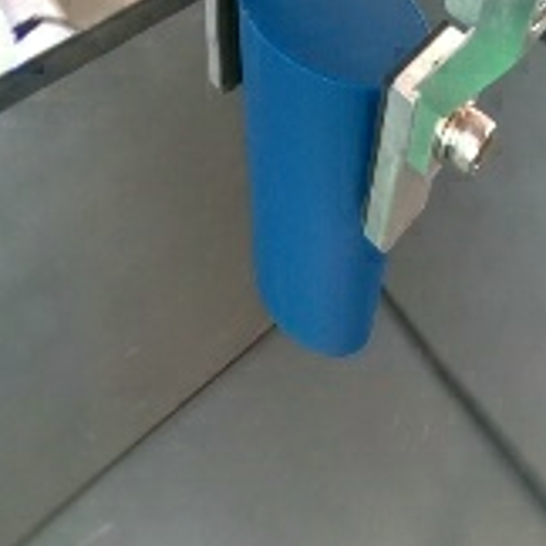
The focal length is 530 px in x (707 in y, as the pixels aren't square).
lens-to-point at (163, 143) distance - 40 cm
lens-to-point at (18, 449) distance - 38 cm
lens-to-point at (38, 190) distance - 37 cm
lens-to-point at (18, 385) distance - 37 cm
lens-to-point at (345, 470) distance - 42 cm
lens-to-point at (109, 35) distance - 38 cm
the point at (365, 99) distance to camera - 12 cm
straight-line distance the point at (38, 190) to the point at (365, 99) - 31 cm
